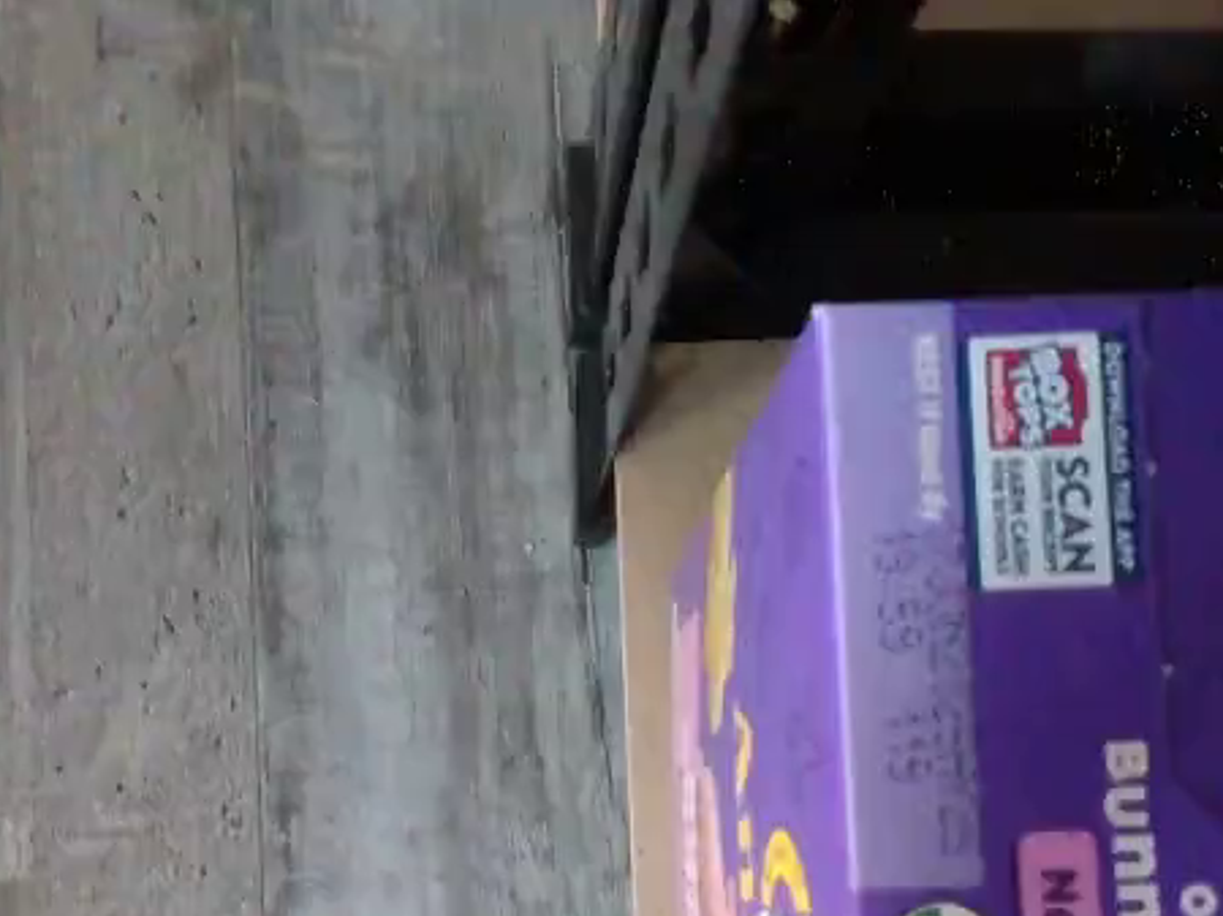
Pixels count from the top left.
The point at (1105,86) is 142 mm above the floor.
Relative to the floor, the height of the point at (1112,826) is 276 mm.
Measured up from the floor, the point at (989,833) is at 275 mm.
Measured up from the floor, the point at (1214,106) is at 141 mm.
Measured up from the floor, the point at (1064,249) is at 132 mm.
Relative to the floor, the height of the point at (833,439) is 273 mm.
